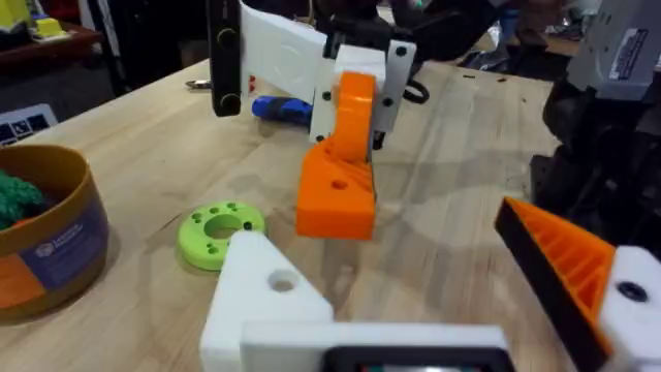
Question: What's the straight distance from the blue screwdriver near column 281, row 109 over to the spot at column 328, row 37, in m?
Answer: about 0.334 m

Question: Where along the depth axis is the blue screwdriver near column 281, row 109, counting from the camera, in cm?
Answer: about 60.5 cm

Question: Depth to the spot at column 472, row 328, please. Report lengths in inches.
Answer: about 4.1 in

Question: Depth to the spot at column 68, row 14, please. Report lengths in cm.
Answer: about 320.9 cm

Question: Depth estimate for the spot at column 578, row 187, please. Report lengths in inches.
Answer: about 16.5 in

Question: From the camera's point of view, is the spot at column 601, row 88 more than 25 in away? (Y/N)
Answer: N

